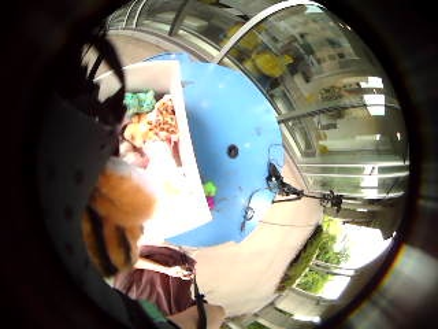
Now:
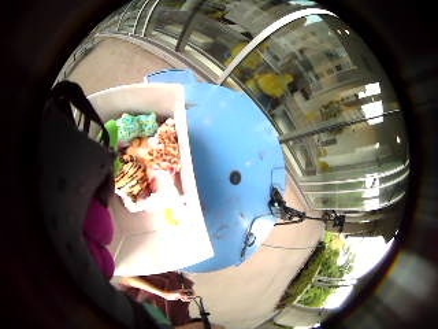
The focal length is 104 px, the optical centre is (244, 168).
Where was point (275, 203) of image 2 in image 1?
[273, 178]
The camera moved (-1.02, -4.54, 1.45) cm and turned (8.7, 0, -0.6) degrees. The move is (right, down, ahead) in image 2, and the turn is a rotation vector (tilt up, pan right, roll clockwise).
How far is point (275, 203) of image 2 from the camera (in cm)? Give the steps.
In image 1: (273, 178)
Lens distortion: small
With the camera's turn undone = (273, 178) rotated by (-8.7, 0, 0.6) degrees = (274, 195)
Shift in y = 195 − 203 = -8 px, too small to triangulate
Depth ≈ 53.8 cm
